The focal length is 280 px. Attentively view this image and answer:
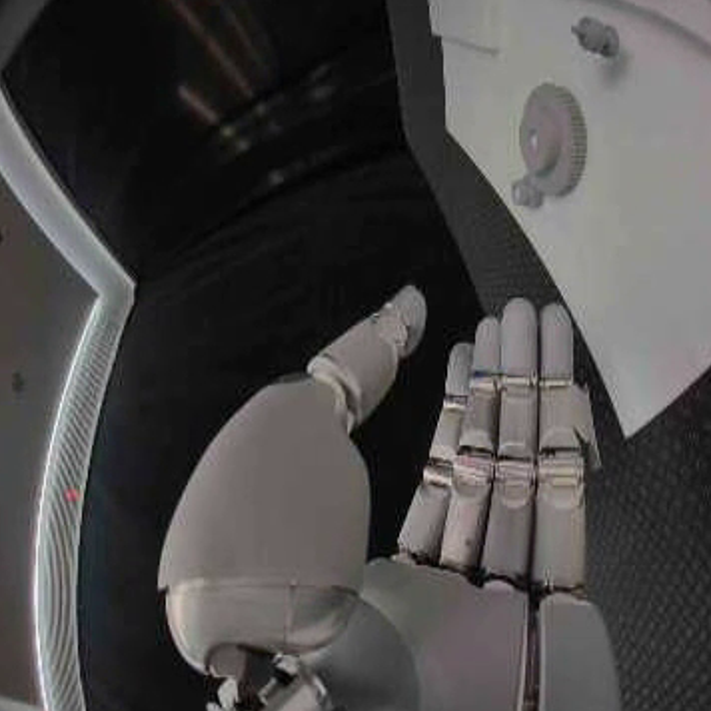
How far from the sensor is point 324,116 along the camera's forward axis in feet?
3.324

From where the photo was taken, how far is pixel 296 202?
1.188 meters

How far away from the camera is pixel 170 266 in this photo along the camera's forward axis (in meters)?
1.326

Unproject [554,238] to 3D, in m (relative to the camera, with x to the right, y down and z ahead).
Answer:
(0.144, -0.075, 0.165)

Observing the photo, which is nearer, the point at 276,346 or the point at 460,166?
the point at 460,166

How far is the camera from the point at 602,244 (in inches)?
4.58

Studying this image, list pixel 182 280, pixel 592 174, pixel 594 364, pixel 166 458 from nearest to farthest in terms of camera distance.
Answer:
pixel 592 174, pixel 594 364, pixel 166 458, pixel 182 280

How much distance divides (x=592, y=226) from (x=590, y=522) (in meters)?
0.190

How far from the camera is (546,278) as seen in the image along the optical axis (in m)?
0.195

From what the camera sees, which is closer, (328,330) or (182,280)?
(328,330)

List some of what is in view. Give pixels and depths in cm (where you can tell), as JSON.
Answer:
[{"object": "small peg", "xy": [596, 36]}, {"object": "gear", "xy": [548, 126], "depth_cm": 11.8}]

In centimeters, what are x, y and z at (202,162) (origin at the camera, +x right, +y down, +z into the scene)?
(-70.2, -72.0, 106.3)

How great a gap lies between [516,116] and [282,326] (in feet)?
2.741

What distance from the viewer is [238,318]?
992 millimetres

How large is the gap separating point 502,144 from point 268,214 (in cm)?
120.2

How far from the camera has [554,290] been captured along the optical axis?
0.186m

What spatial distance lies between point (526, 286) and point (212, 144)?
1327 mm

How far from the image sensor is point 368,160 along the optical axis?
45.66 inches
